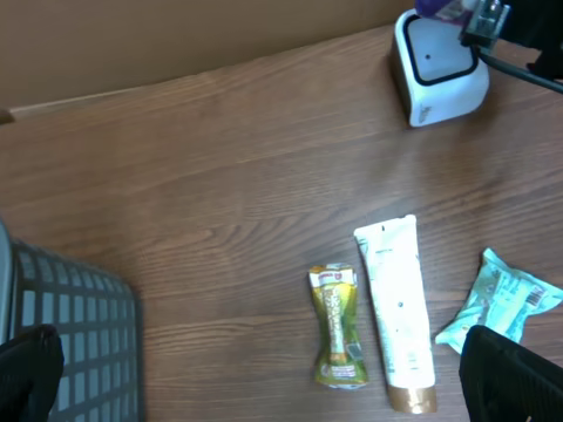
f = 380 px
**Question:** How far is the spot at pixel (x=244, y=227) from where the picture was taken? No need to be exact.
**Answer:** The camera is 21 in from the spot at pixel (x=244, y=227).

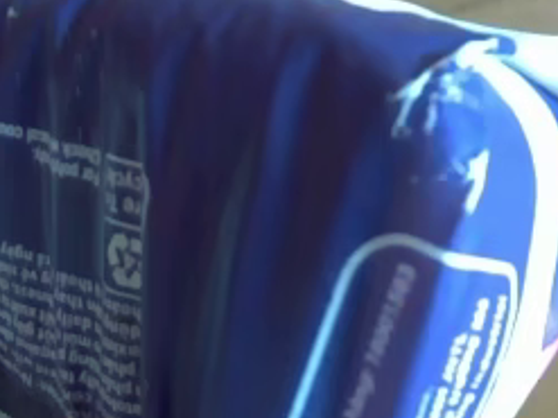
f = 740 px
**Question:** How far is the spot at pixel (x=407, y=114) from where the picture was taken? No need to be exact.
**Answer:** The camera is 2 in from the spot at pixel (x=407, y=114).

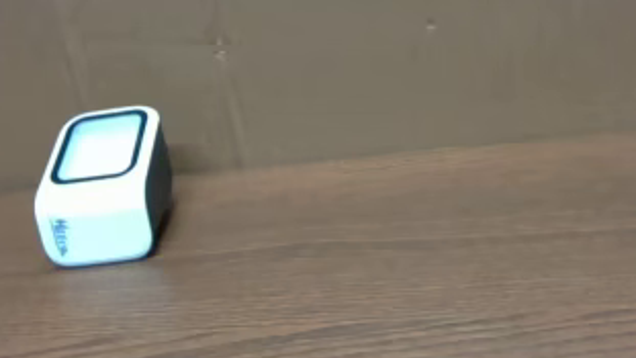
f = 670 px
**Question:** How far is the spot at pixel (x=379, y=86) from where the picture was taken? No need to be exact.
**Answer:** The camera is 24 in from the spot at pixel (x=379, y=86).

